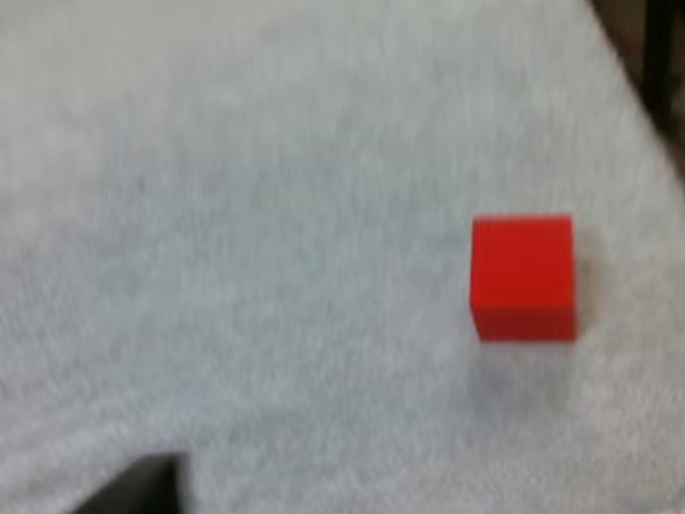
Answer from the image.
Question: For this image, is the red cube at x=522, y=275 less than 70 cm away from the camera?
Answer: Yes

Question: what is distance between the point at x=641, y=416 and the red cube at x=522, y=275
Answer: About 60 mm

